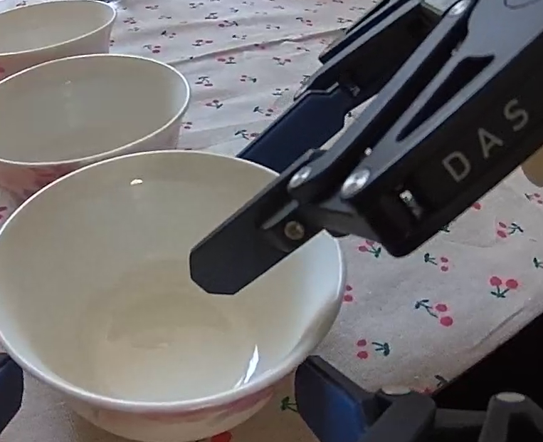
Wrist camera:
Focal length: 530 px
Q: how far apart the table located at (414, 326) and pixel (477, 330)
A: 1.1in
Q: what's the real distance pixel (113, 440) to pixel (453, 263)
A: 6.5in
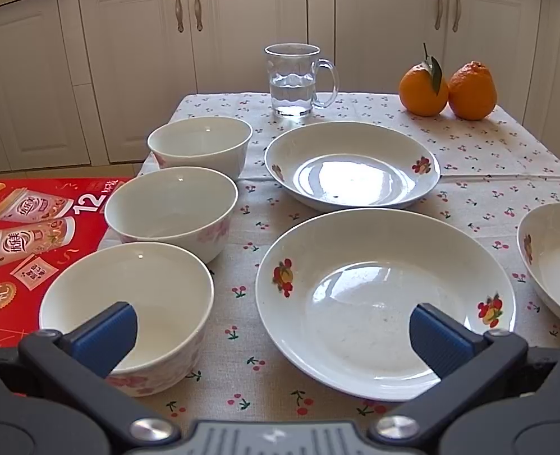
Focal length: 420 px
Q: how far apart pixel (232, 237) and pixel (63, 401)
A: 11.8in
Q: what's the real distance pixel (526, 138) to pixel (322, 258)
A: 17.1in
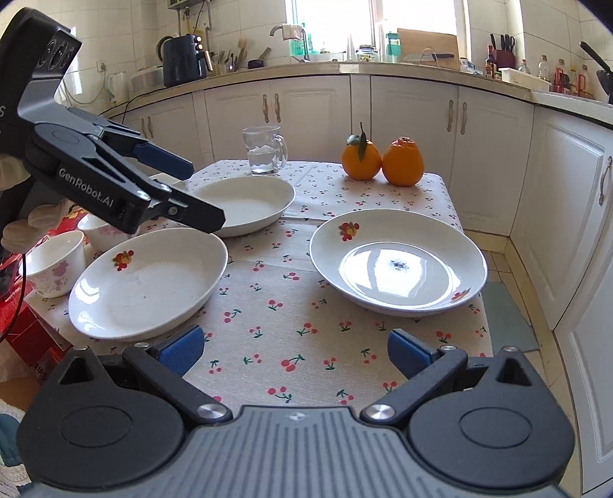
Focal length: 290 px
Q: how far apart pixel (366, 118) and pixel (145, 150)
A: 43.9in
Q: what's the real distance pixel (341, 272) to pixel (297, 392)
A: 5.4in
